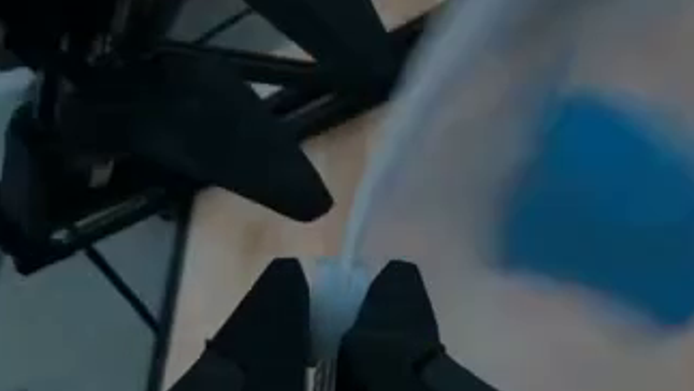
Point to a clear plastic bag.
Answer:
(664, 11)

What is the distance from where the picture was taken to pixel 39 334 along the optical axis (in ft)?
6.811

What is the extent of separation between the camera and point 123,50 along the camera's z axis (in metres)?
0.193

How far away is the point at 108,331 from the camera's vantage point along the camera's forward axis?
190.9cm

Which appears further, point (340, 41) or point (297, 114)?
point (297, 114)

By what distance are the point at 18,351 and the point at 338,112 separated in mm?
1839

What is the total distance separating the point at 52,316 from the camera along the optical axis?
2099 millimetres

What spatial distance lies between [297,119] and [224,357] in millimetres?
617

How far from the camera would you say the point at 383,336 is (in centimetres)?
7.9

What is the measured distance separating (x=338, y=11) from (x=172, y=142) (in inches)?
2.62

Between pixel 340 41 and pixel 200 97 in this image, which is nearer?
pixel 340 41

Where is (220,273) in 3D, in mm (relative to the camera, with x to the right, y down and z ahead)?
(-117, 72, 633)

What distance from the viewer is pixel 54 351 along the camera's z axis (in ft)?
6.491

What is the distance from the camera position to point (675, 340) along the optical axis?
0.392 metres

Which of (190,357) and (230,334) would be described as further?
(190,357)

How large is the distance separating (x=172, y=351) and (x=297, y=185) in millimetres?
468

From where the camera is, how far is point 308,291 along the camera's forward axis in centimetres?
9.2

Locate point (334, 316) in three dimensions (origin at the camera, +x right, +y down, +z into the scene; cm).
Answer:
(-0.2, 1.5, 8.8)
